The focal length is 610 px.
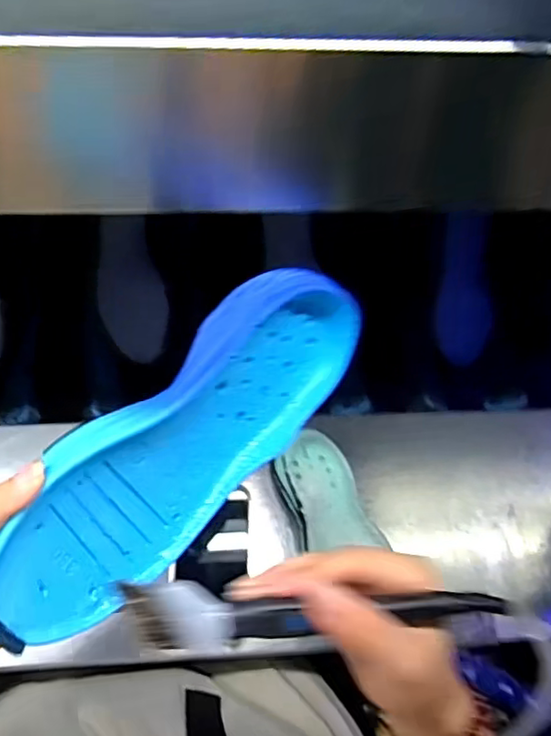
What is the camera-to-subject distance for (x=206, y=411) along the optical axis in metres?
0.357

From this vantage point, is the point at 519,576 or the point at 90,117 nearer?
the point at 90,117

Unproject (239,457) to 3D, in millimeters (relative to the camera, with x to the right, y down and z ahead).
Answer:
(-23, 56, 373)

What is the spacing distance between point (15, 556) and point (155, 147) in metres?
0.425

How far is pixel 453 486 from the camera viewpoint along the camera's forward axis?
26.61 inches

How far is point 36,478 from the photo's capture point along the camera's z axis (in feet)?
0.934

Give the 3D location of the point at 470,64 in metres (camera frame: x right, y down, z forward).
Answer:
(0.168, -0.267, 0.652)

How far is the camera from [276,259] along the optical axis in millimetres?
754

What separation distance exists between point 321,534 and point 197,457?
261 millimetres

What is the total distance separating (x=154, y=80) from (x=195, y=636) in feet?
1.563

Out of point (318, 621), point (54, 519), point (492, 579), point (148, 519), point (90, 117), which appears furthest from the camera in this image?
point (492, 579)

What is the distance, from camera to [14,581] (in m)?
0.282

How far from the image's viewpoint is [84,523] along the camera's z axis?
314 millimetres

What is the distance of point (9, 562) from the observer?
0.916 feet

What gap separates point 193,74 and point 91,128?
100 mm

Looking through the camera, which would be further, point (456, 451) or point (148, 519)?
point (456, 451)

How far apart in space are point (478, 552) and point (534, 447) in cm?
15.0

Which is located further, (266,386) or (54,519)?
(266,386)

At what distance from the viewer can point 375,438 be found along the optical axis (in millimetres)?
704

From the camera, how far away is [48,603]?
298 mm

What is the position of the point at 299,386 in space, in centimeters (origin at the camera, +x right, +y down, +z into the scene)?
(1.2, 1.4, 39.4)

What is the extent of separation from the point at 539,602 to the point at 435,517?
13.9 centimetres

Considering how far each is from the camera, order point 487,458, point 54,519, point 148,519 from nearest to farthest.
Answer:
point 54,519 < point 148,519 < point 487,458
